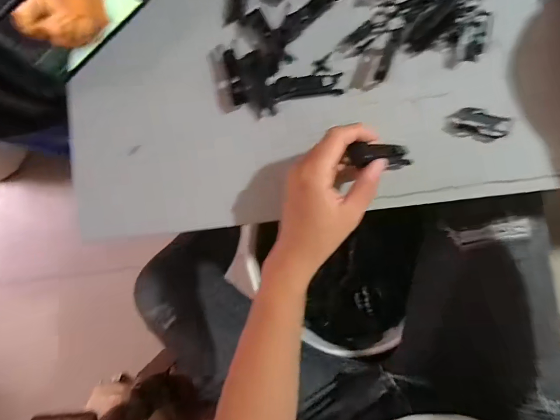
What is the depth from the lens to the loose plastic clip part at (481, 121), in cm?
31.1
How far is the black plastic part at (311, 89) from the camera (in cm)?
33.9
